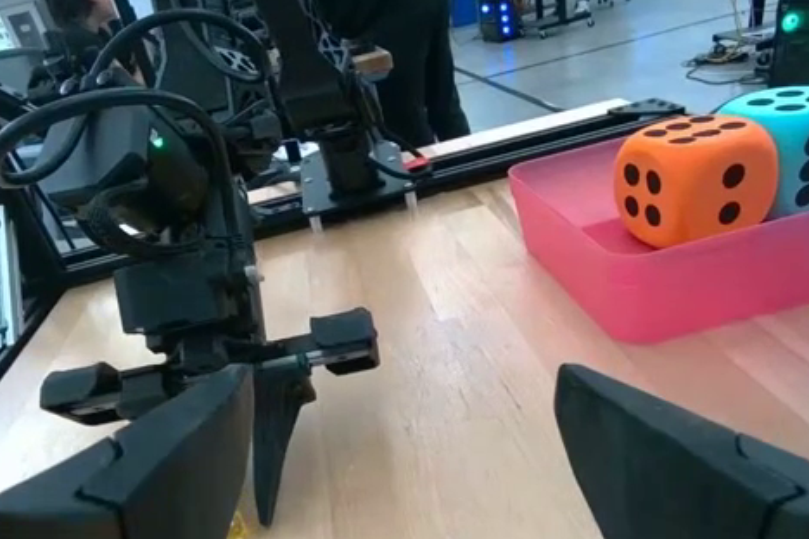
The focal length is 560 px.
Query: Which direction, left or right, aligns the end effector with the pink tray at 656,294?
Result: right
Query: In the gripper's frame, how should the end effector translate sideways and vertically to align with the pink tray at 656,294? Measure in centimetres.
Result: 15.8 centimetres right and 5.7 centimetres down
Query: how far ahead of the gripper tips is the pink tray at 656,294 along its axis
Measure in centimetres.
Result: 20.2 centimetres
